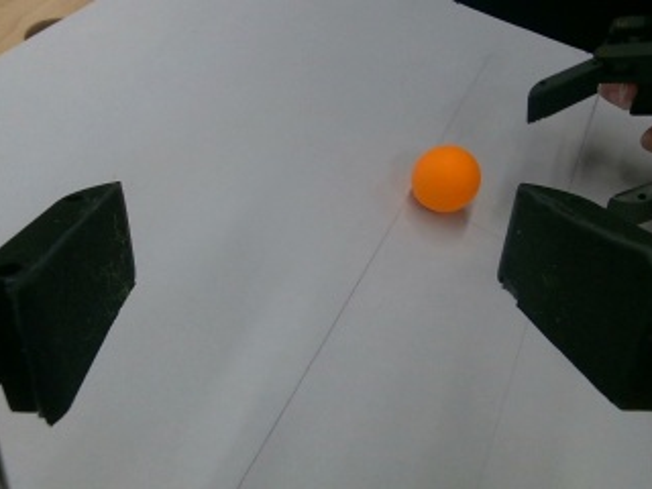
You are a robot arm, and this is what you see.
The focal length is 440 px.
need width of the orange ball seen at [447, 174]
A: 7cm
B: 4cm
=> B: 4cm
